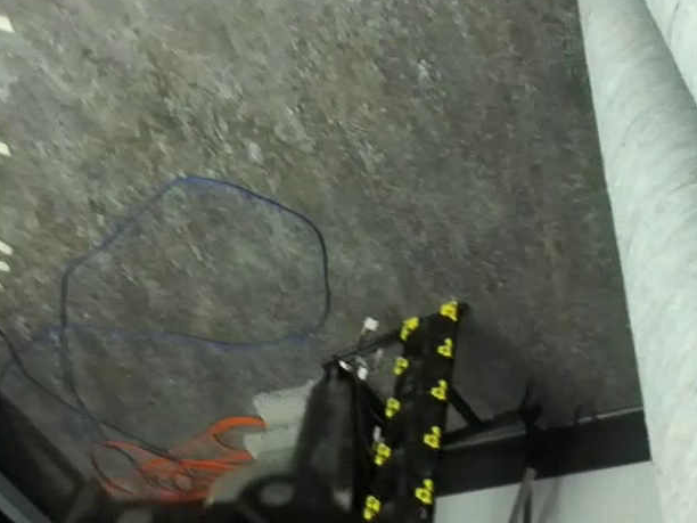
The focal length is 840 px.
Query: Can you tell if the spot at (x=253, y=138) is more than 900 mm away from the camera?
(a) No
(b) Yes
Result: (b) Yes
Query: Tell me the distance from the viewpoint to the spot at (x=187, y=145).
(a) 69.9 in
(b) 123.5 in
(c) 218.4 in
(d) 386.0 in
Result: (a) 69.9 in
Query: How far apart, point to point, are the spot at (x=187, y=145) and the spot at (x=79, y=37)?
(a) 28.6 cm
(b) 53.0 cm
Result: (a) 28.6 cm
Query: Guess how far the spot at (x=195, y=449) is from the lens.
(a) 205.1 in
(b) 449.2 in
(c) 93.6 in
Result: (c) 93.6 in
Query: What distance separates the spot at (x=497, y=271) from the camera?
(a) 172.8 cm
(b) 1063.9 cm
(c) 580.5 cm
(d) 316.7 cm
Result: (a) 172.8 cm
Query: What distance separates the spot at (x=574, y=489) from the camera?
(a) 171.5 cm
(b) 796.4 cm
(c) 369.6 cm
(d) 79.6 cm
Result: (a) 171.5 cm
